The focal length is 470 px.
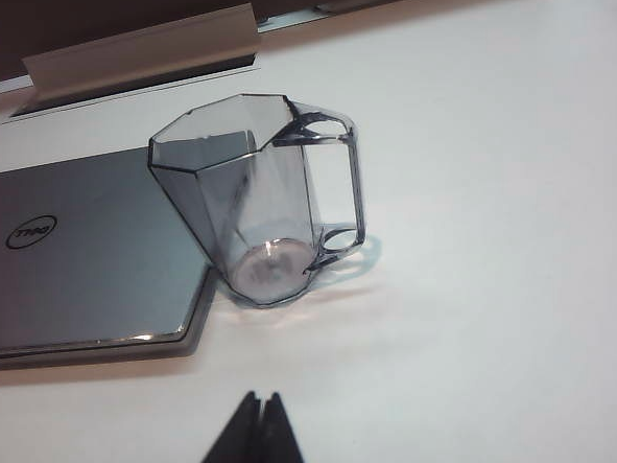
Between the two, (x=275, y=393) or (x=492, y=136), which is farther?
(x=492, y=136)

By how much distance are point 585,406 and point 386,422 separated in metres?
0.082

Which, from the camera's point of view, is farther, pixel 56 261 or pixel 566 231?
pixel 56 261

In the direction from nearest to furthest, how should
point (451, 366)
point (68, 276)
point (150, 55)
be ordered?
point (451, 366) < point (68, 276) < point (150, 55)

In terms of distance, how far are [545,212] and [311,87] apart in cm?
31.0

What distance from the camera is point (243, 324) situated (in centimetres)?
27.5

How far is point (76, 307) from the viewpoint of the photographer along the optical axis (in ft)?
0.957

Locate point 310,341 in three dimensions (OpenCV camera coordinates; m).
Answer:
(0.001, 0.059, 0.255)

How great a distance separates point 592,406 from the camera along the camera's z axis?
0.196 metres

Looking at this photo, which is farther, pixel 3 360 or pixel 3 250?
pixel 3 250

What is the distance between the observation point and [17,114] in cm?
69.9

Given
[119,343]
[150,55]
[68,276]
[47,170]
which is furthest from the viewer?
[150,55]

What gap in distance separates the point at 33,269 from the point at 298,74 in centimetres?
36.1

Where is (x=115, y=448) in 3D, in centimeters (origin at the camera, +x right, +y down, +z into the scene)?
(-9.4, 10.5, 23.3)

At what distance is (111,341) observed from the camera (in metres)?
0.266

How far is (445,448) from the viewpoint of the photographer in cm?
19.7

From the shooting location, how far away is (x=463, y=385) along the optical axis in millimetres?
217

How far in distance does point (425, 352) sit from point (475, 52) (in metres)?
0.374

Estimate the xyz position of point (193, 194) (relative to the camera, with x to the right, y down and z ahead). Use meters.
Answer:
(-0.054, -0.017, 0.225)

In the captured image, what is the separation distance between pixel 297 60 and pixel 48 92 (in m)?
0.424

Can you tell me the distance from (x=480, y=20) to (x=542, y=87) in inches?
7.83

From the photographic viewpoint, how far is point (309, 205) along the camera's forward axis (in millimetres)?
256

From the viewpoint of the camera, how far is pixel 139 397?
9.96 inches
